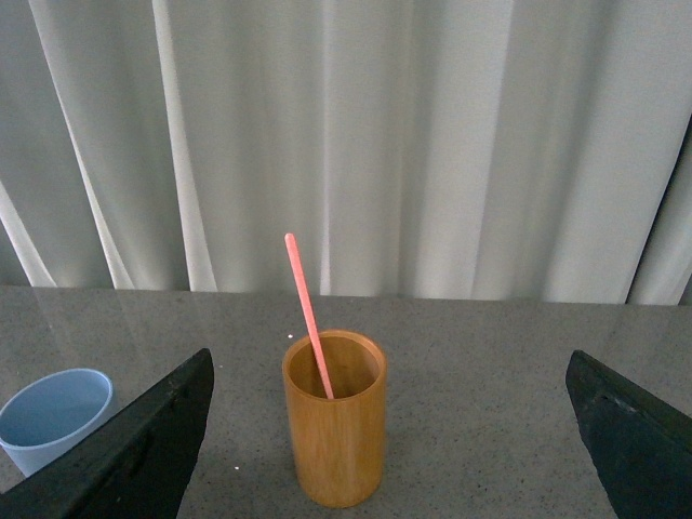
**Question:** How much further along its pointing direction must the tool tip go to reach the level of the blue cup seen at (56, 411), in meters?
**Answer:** 0.177 m

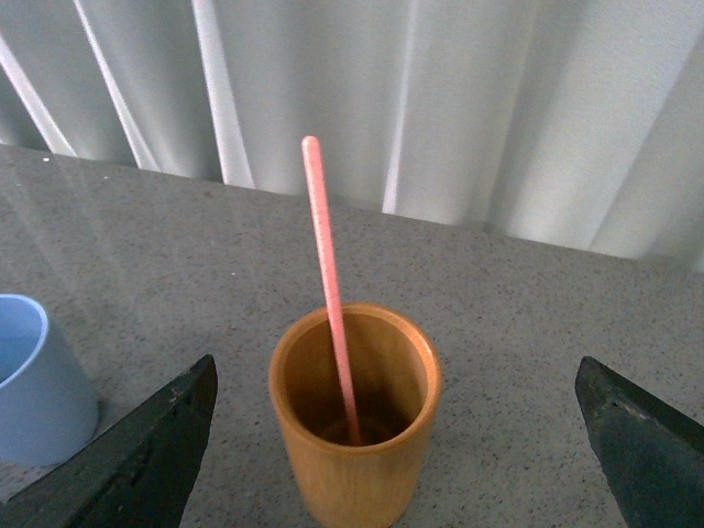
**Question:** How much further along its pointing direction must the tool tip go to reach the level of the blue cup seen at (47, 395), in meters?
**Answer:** 0.108 m

